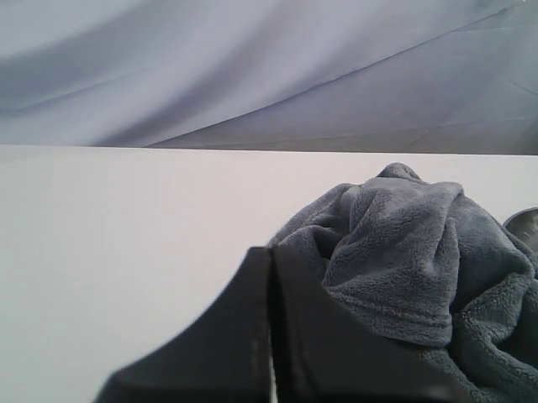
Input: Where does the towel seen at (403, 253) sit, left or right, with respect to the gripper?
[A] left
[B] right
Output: B
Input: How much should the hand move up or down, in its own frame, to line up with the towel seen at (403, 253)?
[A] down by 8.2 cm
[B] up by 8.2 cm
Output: A
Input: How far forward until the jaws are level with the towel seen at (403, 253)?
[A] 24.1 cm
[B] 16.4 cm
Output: B
